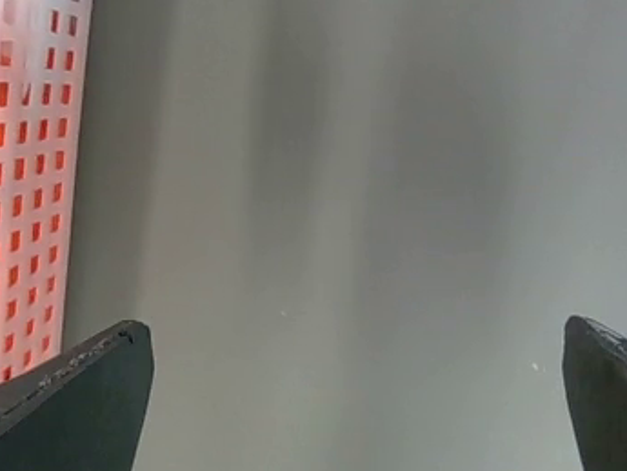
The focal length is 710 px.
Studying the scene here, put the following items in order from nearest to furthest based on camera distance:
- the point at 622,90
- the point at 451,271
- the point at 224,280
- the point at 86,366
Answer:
1. the point at 86,366
2. the point at 622,90
3. the point at 451,271
4. the point at 224,280

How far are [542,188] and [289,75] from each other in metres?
0.087

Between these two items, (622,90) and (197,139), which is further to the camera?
(197,139)

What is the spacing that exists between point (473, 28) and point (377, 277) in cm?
8.2

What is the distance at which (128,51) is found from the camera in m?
0.244

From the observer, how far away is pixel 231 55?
0.234 m

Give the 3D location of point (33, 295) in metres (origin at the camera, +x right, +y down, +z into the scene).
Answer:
(-0.085, 0.018, 0.219)

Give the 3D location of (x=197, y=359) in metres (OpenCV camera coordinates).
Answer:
(-0.041, 0.044, 0.254)

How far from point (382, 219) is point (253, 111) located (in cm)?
5.5

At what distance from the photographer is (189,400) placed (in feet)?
0.845

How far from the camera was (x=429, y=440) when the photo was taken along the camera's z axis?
0.233 meters

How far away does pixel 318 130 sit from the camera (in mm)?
228

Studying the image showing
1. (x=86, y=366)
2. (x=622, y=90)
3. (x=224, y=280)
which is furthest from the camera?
(x=224, y=280)

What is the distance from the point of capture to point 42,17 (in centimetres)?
20.0

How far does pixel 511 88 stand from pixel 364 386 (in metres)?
0.107

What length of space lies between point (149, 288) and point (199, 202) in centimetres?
3.7

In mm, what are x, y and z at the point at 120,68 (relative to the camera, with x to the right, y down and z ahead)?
(-65, -57, 246)

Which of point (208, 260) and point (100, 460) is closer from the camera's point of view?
point (100, 460)

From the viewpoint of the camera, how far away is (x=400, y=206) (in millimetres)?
224

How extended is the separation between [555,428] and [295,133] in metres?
0.125

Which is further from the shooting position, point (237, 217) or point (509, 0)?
point (237, 217)

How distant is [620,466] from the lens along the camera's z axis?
0.112 metres

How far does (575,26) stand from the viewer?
0.660ft
